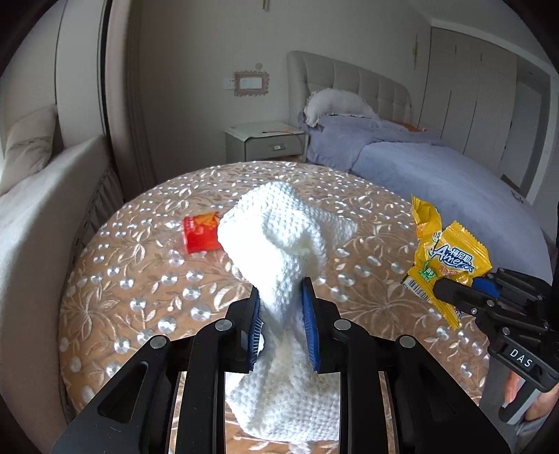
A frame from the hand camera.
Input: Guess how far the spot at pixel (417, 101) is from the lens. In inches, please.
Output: ~89.9 in.
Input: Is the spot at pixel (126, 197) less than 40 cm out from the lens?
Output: No.
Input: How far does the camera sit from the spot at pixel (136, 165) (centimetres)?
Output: ~78.1 cm.
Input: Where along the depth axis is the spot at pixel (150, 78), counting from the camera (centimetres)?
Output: ~86.7 cm.
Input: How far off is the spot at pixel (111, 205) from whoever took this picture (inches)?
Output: ~24.9 in.
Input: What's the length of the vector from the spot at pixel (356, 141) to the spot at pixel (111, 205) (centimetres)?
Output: ~124.6 cm.
